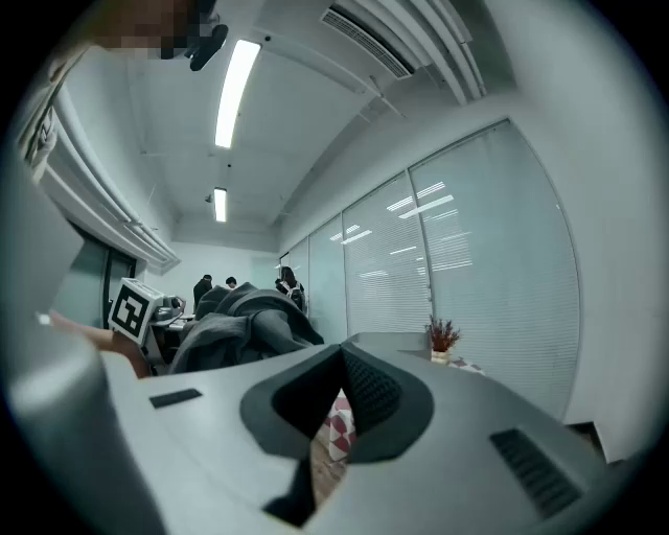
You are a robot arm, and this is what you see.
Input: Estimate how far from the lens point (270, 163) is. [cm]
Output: 230.1 cm.
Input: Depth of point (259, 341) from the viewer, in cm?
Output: 16.8 cm.
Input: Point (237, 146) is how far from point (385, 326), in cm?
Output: 318.6 cm.
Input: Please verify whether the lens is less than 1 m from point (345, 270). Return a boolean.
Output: False
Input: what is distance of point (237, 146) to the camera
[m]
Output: 1.844 m.
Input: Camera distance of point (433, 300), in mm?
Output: 1143 mm.
